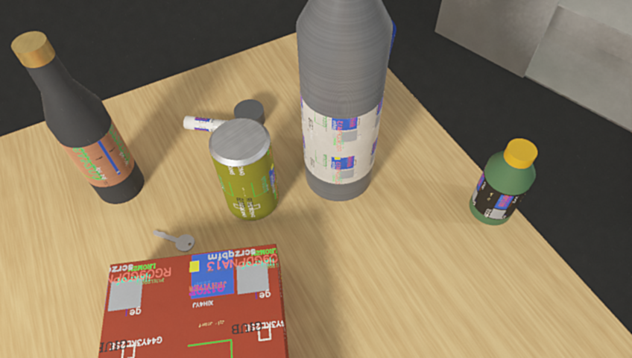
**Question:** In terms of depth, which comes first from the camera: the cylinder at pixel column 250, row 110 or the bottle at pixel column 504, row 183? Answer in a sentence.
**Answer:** The bottle is nearer the lens.

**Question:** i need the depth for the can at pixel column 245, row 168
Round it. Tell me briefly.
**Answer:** Somewhere near 48 cm.

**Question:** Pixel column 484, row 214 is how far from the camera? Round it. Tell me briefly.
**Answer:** 56 cm or so.

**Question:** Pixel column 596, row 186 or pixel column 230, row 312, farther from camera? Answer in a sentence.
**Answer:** Pixel column 596, row 186, it's more distant.

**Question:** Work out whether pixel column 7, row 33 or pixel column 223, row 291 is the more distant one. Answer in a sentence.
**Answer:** Pixel column 7, row 33 is farther.

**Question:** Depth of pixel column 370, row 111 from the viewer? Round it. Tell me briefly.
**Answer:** Roughly 47 cm.

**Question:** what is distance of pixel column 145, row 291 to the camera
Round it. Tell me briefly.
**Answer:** Approximately 47 cm.

